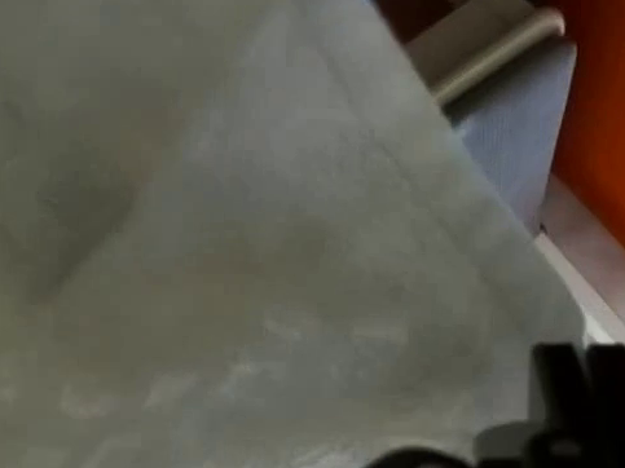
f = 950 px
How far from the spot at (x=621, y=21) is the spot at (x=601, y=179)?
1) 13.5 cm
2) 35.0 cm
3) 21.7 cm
2) 35.0 cm
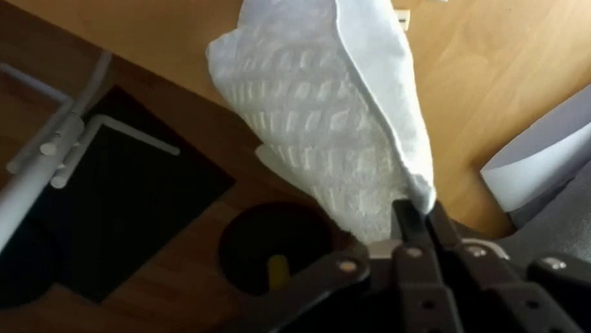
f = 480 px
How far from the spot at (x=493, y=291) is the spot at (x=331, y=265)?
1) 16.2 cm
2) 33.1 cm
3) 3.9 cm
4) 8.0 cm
3) 3.9 cm
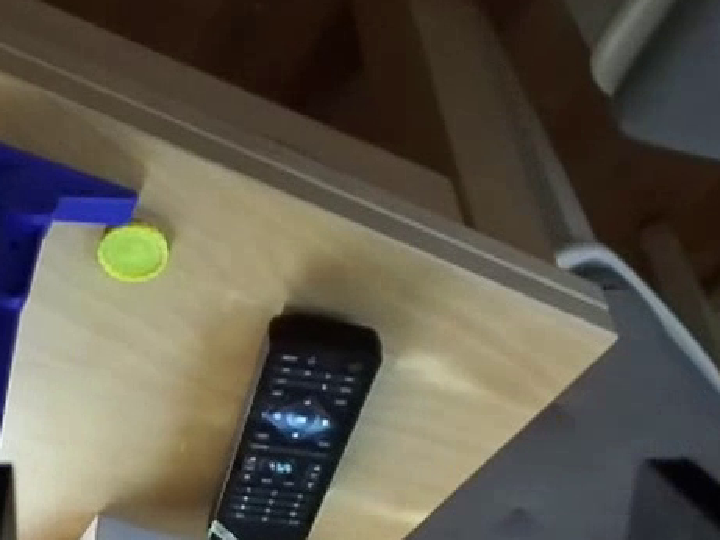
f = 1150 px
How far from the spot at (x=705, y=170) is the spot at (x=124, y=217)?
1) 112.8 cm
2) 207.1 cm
1) 112.8 cm
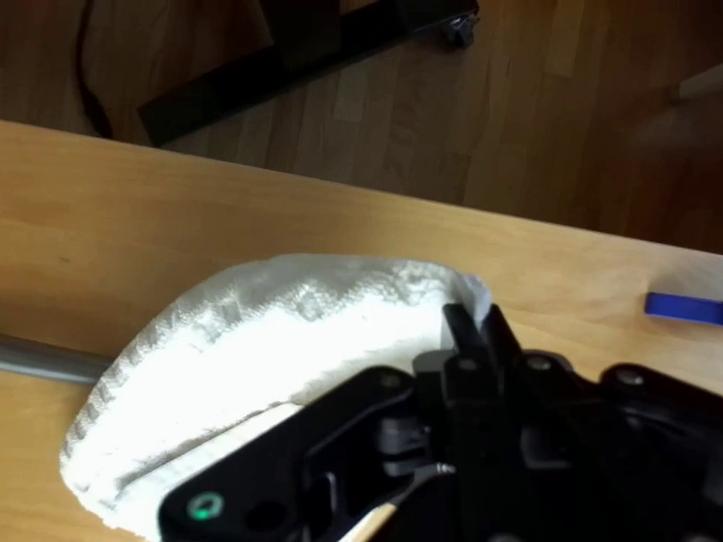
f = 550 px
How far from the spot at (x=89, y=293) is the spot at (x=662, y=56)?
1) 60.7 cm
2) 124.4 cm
2) 124.4 cm
